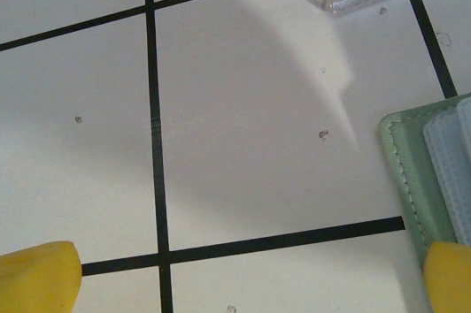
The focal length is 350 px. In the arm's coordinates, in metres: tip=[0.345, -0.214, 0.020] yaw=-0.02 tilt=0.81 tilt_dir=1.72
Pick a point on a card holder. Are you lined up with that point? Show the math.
Card holder: at (416, 175)
Spot straight below the gripper: (259, 259)
Gap right in the picture ≈ 0.049 m
Gap up in the picture ≈ 0.023 m
Picture right, in the arm's axes = (cos(yaw), sin(yaw)) = (cos(-0.02), sin(-0.02)) = (1.000, -0.020)
Picture up, in the arm's axes = (-sin(yaw), cos(yaw)) = (0.020, 1.000)
Move = gap right · picture right + gap up · picture up = 0.049 · (1.000, -0.020) + 0.023 · (0.020, 1.000) = (0.049, 0.022) m
Target = tip + move = (0.345, -0.214) + (0.049, 0.022) = (0.394, -0.192) m
Length of the move = √(0.049² + 0.022²) = 0.054 m
Lined up (within 0.02 m)? 0.054 ≥ 0.02, so no
